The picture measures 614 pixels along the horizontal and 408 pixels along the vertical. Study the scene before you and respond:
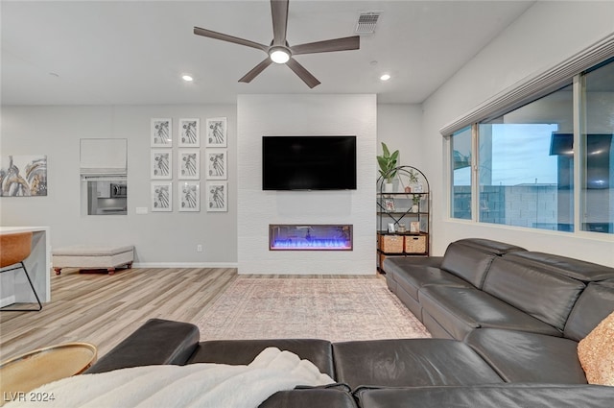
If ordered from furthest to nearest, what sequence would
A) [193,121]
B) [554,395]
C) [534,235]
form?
[193,121] → [534,235] → [554,395]

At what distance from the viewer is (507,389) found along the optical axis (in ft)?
2.11

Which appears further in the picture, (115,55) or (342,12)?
(115,55)

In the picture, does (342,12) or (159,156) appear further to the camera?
(159,156)

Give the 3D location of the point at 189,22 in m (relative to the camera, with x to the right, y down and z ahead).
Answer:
(-1.20, -1.85, 2.58)

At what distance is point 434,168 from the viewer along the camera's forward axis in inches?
171

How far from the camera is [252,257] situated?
4.26 metres

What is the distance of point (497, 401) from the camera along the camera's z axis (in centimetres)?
60

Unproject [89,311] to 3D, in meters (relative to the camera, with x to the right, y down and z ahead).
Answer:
(-2.40, 1.19, 2.79)

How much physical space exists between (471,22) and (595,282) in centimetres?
256

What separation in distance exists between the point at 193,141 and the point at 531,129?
4959 millimetres

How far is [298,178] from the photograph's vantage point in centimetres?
421

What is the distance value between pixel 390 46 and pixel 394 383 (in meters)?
3.27

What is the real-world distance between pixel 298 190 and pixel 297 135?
0.92 meters

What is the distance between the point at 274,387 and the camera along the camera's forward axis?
65 centimetres

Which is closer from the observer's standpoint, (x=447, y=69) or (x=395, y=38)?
(x=395, y=38)

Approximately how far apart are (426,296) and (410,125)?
3586mm

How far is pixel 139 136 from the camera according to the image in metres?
4.78

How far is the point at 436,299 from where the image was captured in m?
2.00

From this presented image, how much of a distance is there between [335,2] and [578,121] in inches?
89.6

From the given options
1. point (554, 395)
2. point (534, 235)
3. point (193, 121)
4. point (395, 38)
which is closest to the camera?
point (554, 395)

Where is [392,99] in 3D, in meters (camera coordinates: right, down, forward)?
(1.53, -1.86, 4.49)

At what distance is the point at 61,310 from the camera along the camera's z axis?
2.82 meters
